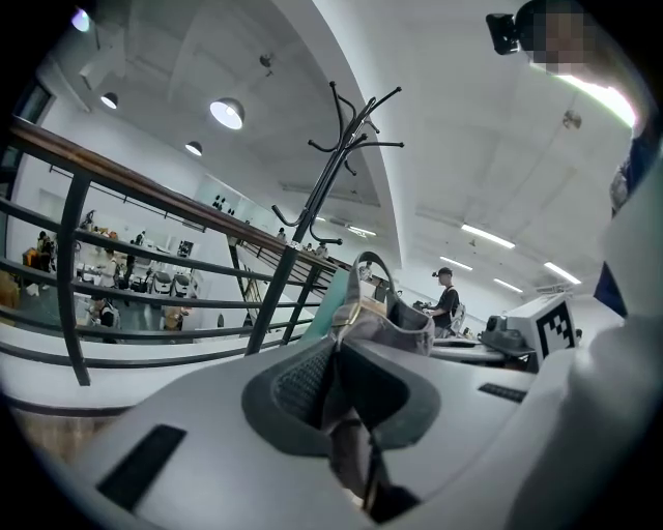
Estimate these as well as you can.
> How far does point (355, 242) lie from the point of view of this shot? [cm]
630.2 cm
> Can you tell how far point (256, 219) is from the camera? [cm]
633.6 cm
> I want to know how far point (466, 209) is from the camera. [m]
2.845 m
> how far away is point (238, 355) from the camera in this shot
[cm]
84.6 cm
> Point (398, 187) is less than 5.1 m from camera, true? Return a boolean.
true
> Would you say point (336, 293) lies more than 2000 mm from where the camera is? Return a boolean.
false
